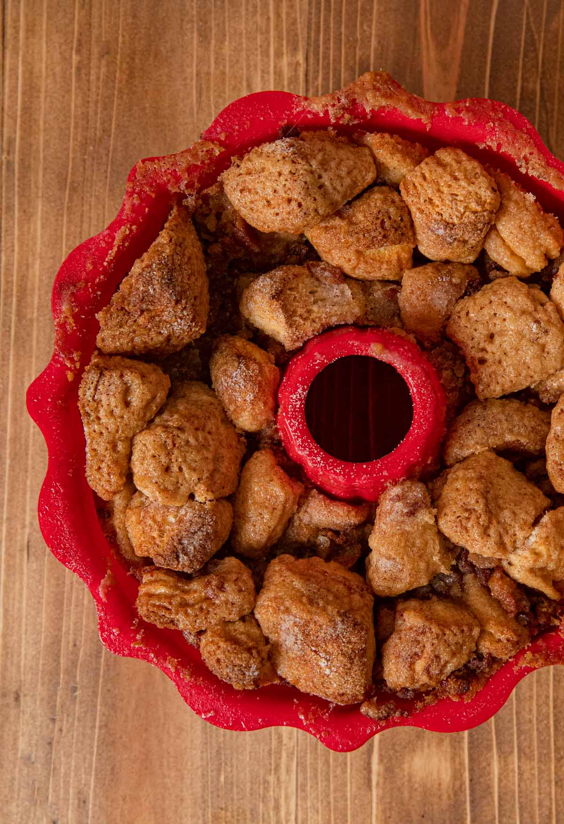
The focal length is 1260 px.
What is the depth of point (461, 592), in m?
0.473
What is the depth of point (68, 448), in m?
0.476
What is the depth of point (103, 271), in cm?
46.8
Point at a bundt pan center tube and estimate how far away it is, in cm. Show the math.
Position in the image: (392, 461)
Edges: (359, 496), (364, 330)
Apparent span = sqrt((364 - 359)^2 + (496 - 330)^2) = 166 px
Real span ≈ 6.2 cm
Distance = focal length * real span / apparent span = 1260 * 6.2 / 166 = 47.1 cm
